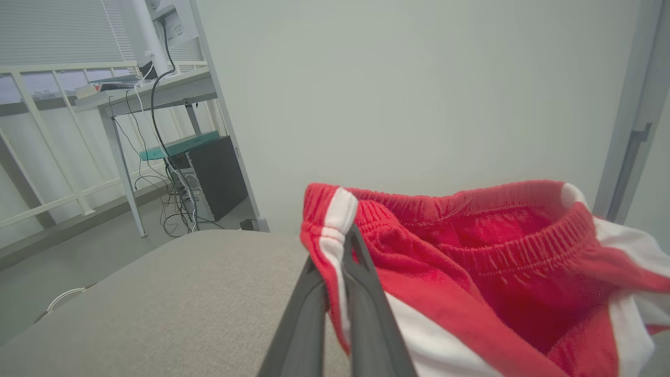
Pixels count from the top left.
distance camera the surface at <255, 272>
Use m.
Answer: Estimated at 0.422 m.
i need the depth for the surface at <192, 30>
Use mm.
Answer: About 922 mm from the camera.
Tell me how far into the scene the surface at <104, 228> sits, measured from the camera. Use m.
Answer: Depth: 1.730 m.
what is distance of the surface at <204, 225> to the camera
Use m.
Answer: 1.571 m or so.
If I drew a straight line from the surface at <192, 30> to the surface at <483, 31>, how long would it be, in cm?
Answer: Roughly 96.9 cm.
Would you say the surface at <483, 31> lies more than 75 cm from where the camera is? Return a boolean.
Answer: False
